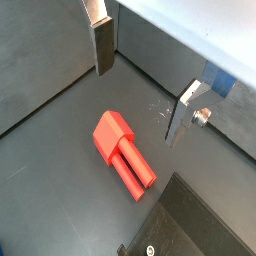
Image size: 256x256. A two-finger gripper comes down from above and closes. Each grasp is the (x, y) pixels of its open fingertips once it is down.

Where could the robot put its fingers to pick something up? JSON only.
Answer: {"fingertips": [[99, 162], [141, 149]]}

